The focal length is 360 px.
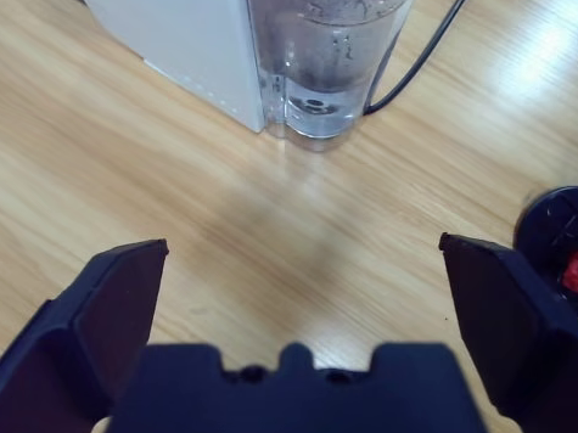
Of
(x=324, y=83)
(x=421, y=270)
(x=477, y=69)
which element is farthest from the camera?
(x=477, y=69)

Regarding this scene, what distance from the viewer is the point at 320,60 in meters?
0.213

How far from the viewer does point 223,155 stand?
323 millimetres

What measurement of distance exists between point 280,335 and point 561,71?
0.351 m

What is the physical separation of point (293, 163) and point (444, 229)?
5.55 inches

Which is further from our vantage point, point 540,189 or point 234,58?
point 540,189

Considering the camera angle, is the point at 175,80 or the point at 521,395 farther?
the point at 175,80

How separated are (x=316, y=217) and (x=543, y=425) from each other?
24.4cm

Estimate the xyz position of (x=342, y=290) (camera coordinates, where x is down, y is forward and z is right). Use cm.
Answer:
(6.1, 29.3, 4.4)

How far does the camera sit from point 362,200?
0.313 metres

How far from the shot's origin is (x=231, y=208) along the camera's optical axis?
0.311 m

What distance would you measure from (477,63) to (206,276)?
31.0cm

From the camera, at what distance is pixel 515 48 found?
0.349 m

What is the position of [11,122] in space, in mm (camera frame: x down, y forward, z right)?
(-82, 331, -244)

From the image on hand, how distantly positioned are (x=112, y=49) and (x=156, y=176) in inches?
5.12

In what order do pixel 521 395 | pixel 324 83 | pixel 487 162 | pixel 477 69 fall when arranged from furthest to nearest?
pixel 477 69 → pixel 487 162 → pixel 324 83 → pixel 521 395

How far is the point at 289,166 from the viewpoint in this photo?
0.321 m

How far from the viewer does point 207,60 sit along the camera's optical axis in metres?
0.267

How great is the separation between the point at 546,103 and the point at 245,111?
0.271 meters

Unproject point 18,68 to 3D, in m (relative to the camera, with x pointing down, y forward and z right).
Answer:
(-0.133, 0.344, -0.245)

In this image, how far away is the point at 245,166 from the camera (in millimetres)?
321

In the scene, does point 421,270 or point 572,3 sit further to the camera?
point 572,3

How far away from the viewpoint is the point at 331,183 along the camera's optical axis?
1.039ft
